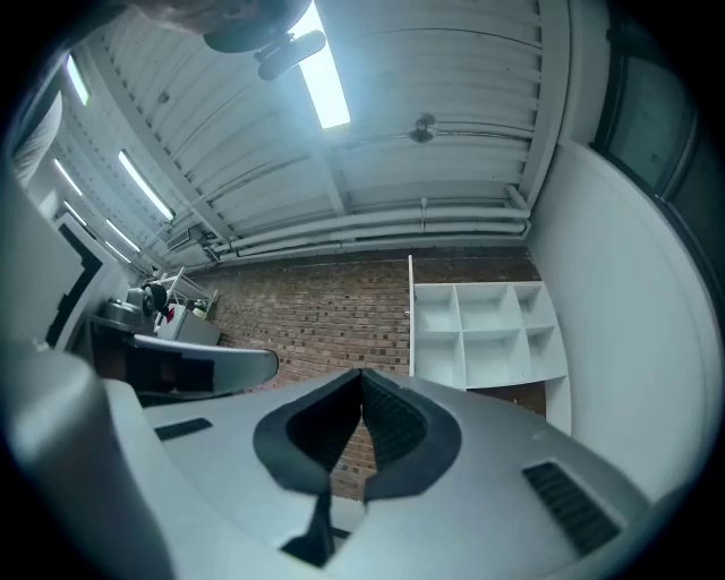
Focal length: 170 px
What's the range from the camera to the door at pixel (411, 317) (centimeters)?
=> About 71.9 centimeters.
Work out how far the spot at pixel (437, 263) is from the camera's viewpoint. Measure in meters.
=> About 1.516 meters.
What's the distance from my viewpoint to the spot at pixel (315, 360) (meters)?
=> About 1.299 meters.
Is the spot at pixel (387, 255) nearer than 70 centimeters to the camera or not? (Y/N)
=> N.
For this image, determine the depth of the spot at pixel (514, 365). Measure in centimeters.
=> About 79.3 centimeters.
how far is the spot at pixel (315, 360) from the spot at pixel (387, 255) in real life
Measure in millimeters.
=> About 1188 millimeters.
